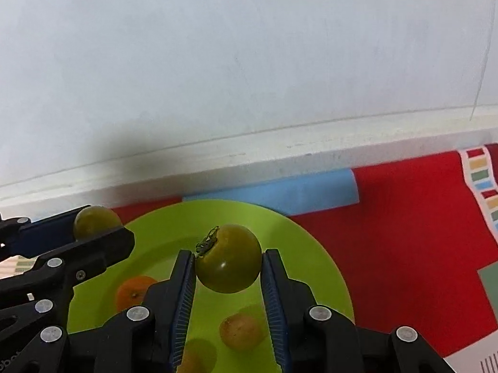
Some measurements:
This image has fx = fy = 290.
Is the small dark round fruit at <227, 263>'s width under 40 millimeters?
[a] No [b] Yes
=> b
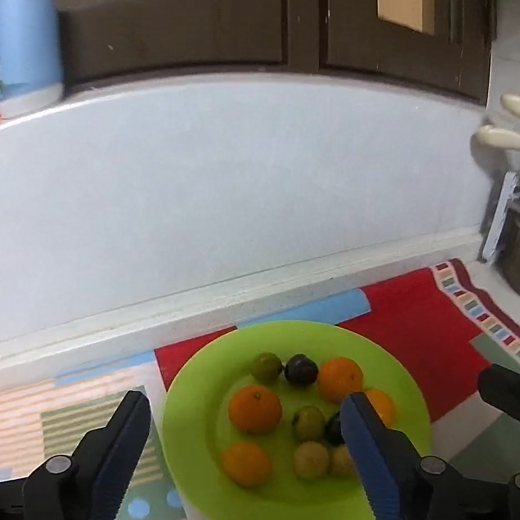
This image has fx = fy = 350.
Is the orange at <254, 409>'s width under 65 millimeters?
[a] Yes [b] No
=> a
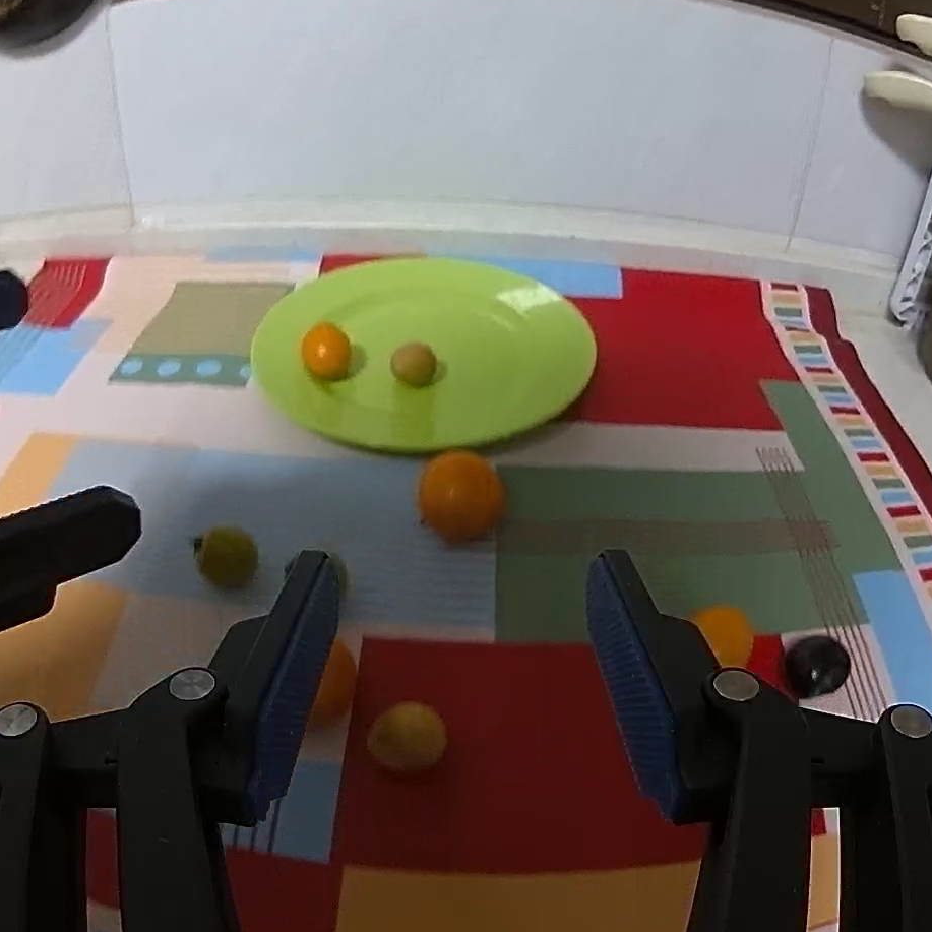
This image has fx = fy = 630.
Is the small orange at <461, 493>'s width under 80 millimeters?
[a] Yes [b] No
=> a
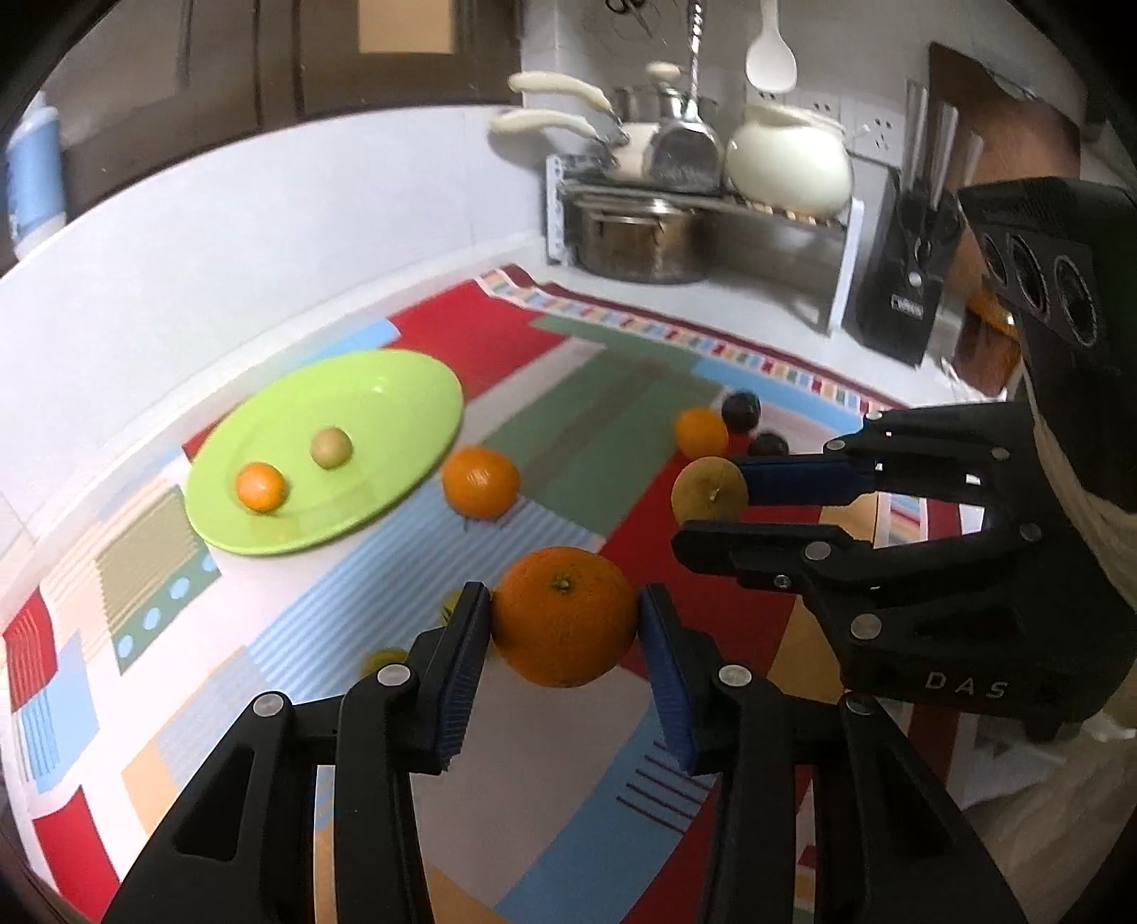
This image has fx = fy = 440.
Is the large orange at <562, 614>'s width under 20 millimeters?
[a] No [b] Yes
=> a
